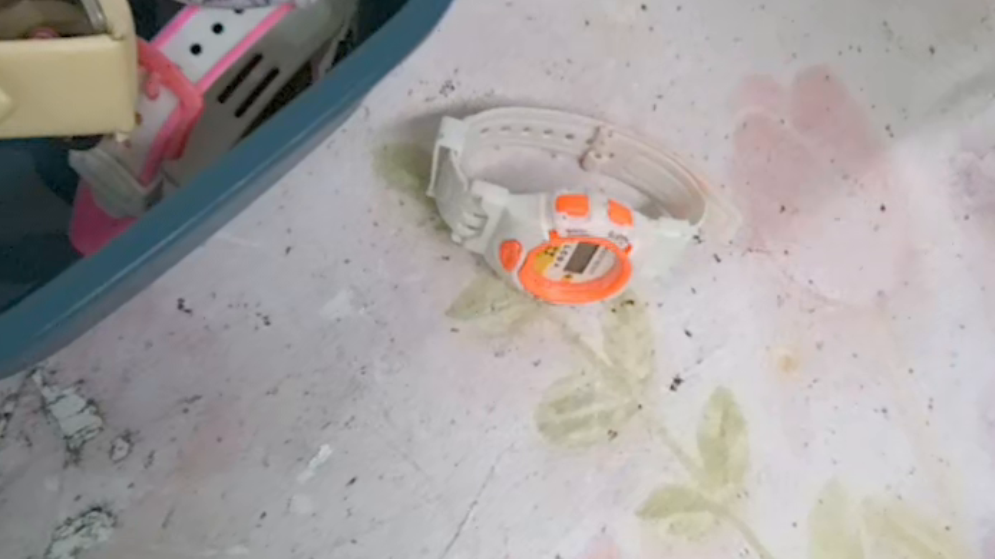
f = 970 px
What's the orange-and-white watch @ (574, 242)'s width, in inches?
2.3
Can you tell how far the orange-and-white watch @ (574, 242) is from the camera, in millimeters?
213
